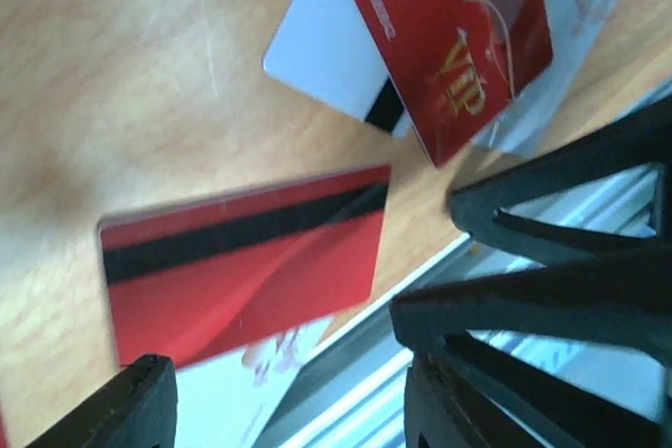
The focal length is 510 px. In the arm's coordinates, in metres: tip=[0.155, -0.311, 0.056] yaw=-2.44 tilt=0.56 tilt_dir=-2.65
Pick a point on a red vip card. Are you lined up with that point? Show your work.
Red vip card: at (208, 277)
Where the gripper would land: (192, 247)
Offset right in the image ≈ 0.003 m
Offset up in the image ≈ -0.012 m
Image right, in the arm's axes = (cos(yaw), sin(yaw)) = (cos(-2.44), sin(-2.44)) = (-0.764, -0.645)
Image up, in the arm's axes = (-sin(yaw), cos(yaw)) = (0.645, -0.764)
Move = offset right · image right + offset up · image up = 0.003 · (-0.764, -0.645) + (-0.012) · (0.645, -0.764) = (-0.010, 0.007) m
New position = tip + move = (0.155, -0.311) + (-0.010, 0.007) = (0.145, -0.304) m
Length of the move = √((-0.010)² + 0.007²) = 0.012 m
Lined up (within 0.02 m)? 0.012 < 0.02, so yes
